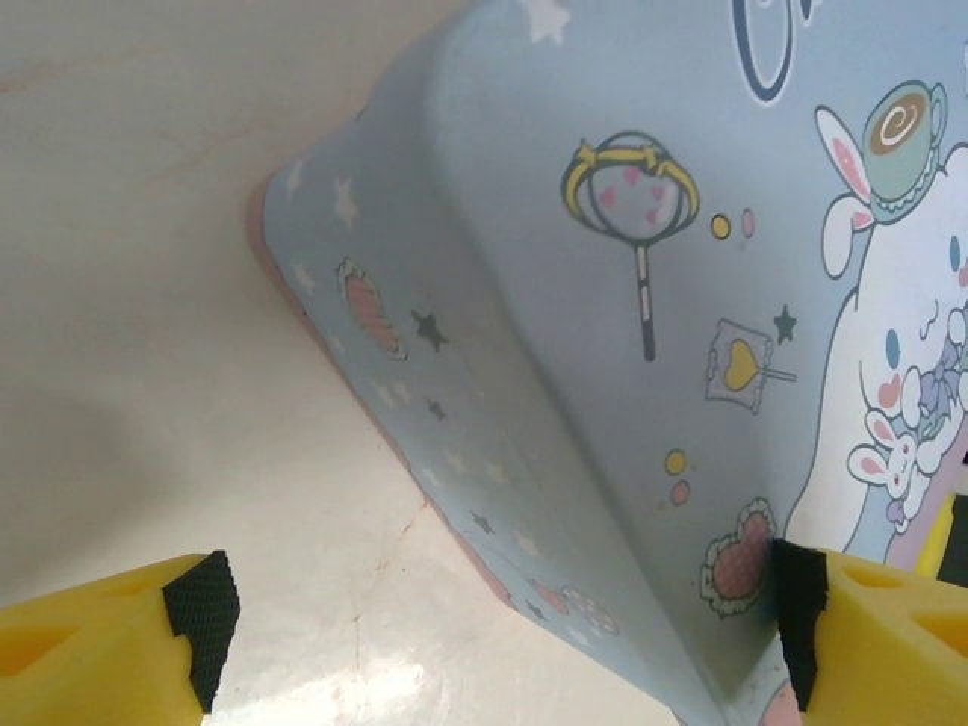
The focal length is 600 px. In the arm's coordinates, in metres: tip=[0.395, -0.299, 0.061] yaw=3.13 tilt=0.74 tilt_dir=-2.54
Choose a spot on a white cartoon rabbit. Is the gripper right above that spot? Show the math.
White cartoon rabbit: at (894, 378)
Spot straight below the gripper: (372, 515)
Offset right in the image ≈ 0.076 m
Offset up in the image ≈ 0.030 m
Image right, in the arm's axes = (cos(yaw), sin(yaw)) = (cos(3.13), sin(3.13)) = (-1.000, 0.012)
Image up, in the arm's axes = (-sin(yaw), cos(yaw)) = (-0.012, -1.000)
Move = offset right · image right + offset up · image up = 0.076 · (-1.000, 0.012) + 0.030 · (-0.012, -1.000) = (-0.076, -0.029) m
New position = tip + move = (0.395, -0.299) + (-0.076, -0.029) = (0.319, -0.328) m
Length of the move = √((-0.076)² + (-0.029)²) = 0.081 m
Lined up (within 0.02 m)? 0.081 ≥ 0.02, so no
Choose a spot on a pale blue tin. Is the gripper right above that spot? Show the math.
Pale blue tin: at (604, 378)
Spot straight below the gripper: (372, 515)
Offset right in the image ≈ -0.003 m
Offset up in the image ≈ 0.034 m
Image right, in the arm's axes = (cos(yaw), sin(yaw)) = (cos(3.13), sin(3.13)) = (-1.000, 0.012)
Image up, in the arm's axes = (-sin(yaw), cos(yaw)) = (-0.012, -1.000)
Move = offset right · image right + offset up · image up = -0.003 · (-1.000, 0.012) + 0.034 · (-0.012, -1.000) = (0.003, -0.034) m
New position = tip + move = (0.395, -0.299) + (0.003, -0.034) = (0.398, -0.333) m
Length of the move = √(0.003² + (-0.034)²) = 0.034 m
Lined up (within 0.02 m)? 0.034 ≥ 0.02, so no
